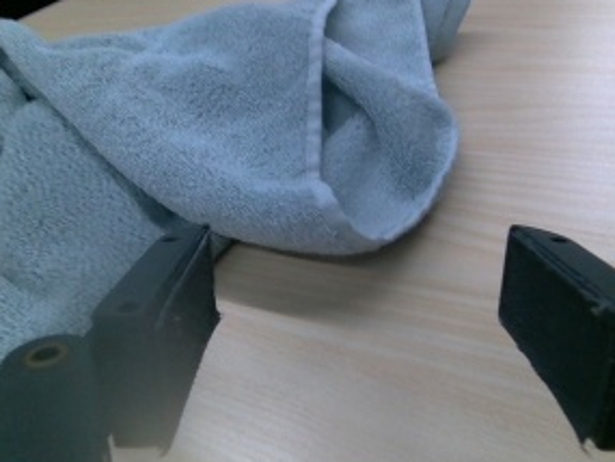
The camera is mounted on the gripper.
Question: Depth-wise, which is further back, the surface at column 575, row 178 or the surface at column 389, row 303?
Answer: The surface at column 575, row 178.

Question: Depth-wise, which is further back, the surface at column 611, row 173 or the surface at column 449, row 311?
Answer: The surface at column 611, row 173.

Question: Depth-wise, which is further back, the surface at column 167, row 173 or the surface at column 443, row 381?
Answer: The surface at column 167, row 173.

Question: how far the surface at column 611, row 167 from the surface at column 443, row 381
Answer: Around 14.2 cm.

Question: What's the z-distance of the surface at column 611, row 167 from the camera?
Answer: Around 21.7 cm.

